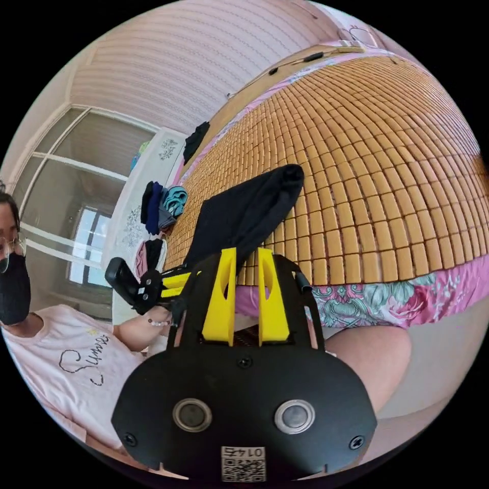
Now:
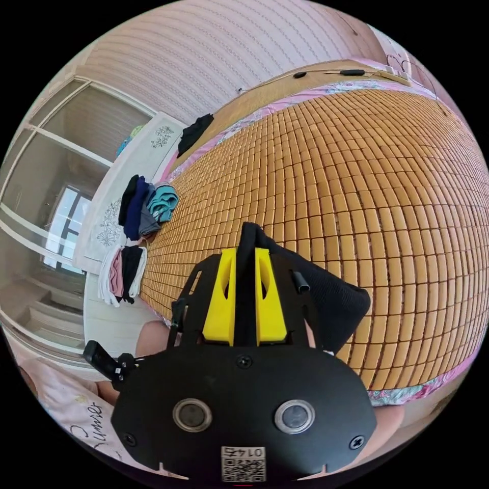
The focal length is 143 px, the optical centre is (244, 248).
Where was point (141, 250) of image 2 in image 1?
[162, 242]
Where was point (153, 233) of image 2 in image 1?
[170, 226]
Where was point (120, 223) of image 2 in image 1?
[142, 221]
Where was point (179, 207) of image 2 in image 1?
[189, 200]
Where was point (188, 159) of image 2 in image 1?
[193, 163]
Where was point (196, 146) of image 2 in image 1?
[198, 152]
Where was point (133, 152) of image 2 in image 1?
[145, 166]
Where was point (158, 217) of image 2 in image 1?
[173, 212]
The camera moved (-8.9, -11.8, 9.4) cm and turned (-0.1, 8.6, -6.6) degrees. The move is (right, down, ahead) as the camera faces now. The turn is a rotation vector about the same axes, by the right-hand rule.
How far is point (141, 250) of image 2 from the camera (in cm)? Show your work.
Match in image 1: (162, 242)
Lens distortion: too large to triangulate
Depth by eye ≈ 59.8 cm
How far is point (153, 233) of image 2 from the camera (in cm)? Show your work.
Match in image 1: (170, 226)
Lens distortion: too large to triangulate
Depth by eye ≈ 62.7 cm
